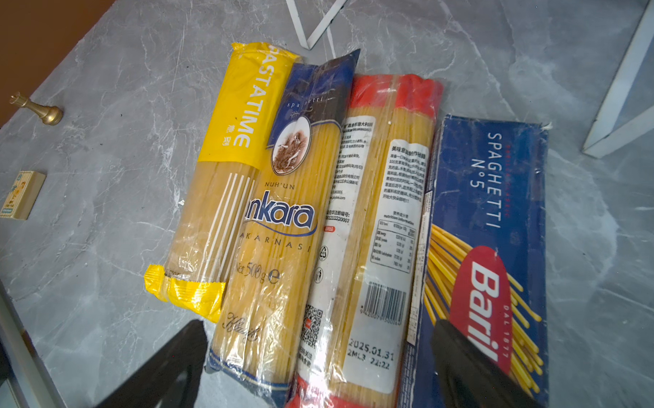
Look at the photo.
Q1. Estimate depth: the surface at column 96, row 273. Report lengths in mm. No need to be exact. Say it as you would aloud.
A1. two hundred sixty millimetres

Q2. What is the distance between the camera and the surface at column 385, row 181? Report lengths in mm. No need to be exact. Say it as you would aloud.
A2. one hundred eighty-six millimetres

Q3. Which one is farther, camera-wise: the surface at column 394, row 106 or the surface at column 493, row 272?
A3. the surface at column 394, row 106

